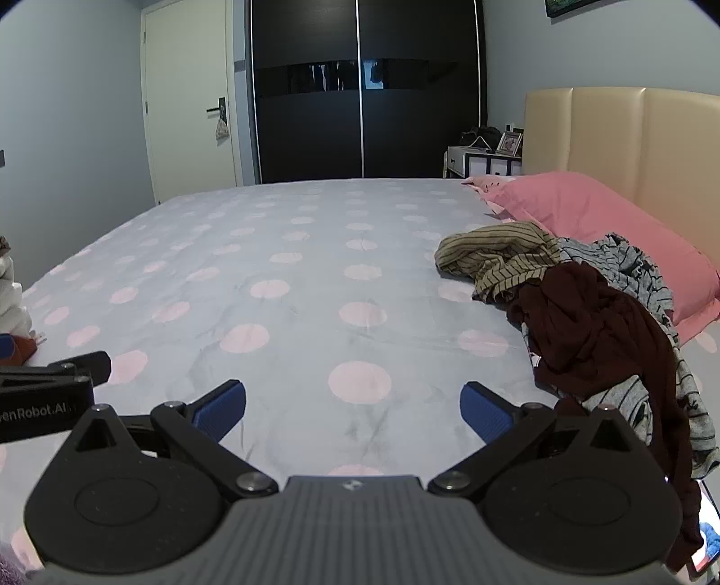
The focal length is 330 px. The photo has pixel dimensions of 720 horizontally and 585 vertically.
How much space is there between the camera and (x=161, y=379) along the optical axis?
38.2 centimetres

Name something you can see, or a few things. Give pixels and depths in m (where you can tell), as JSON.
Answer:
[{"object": "beige headboard", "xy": [630, 144]}, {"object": "olive striped garment", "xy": [500, 259], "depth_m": 0.521}, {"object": "dark sliding wardrobe", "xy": [361, 89], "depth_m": 2.092}, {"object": "dark maroon garment", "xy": [598, 342], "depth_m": 0.332}, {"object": "pink pillow", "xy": [585, 215], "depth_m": 0.682}]

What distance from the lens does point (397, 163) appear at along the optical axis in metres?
2.35

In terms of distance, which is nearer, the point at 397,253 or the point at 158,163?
the point at 397,253

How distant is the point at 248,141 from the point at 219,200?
1200mm

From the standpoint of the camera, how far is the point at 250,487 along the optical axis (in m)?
0.05

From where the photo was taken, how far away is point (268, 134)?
89.60 inches

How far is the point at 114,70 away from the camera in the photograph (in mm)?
1556

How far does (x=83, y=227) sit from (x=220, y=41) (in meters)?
1.68

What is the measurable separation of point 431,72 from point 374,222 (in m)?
1.89

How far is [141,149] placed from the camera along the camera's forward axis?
212.7cm

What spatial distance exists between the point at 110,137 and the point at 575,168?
111.54 inches

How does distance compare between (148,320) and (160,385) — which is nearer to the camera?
(160,385)

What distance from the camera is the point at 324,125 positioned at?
223.9 cm

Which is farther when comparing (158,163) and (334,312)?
(158,163)

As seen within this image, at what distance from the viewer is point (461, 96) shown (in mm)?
2078

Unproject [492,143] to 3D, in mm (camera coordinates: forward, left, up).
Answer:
(1766, -836, 984)

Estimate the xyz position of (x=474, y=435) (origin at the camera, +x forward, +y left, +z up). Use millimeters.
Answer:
(309, -121, -132)
